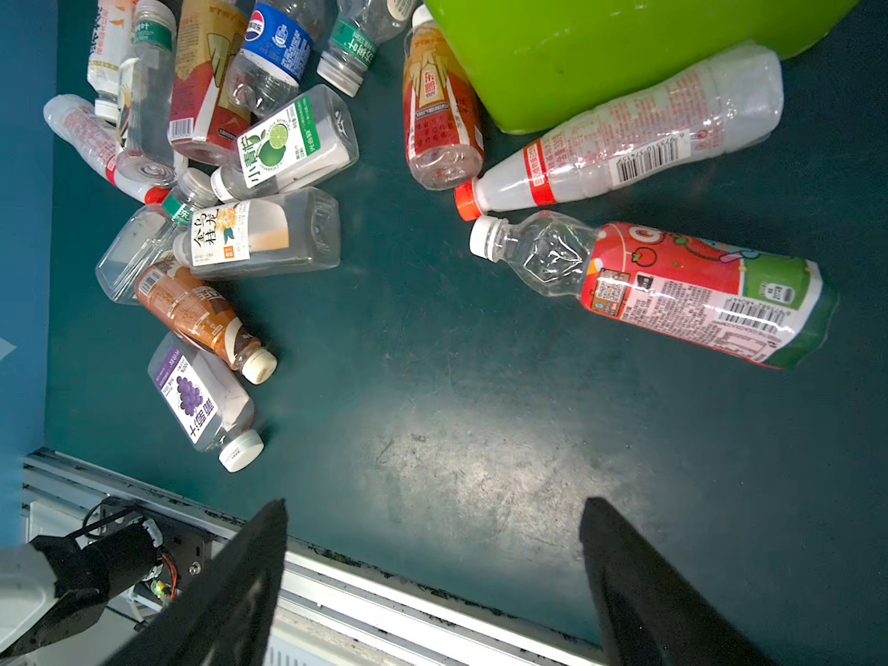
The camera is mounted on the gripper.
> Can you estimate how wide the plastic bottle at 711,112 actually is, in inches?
2.0 inches.
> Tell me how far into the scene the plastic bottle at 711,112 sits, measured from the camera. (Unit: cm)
21.5 centimeters.
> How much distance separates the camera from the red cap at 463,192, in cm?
30.3 centimeters.
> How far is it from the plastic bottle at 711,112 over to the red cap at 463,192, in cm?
16.1 centimeters.
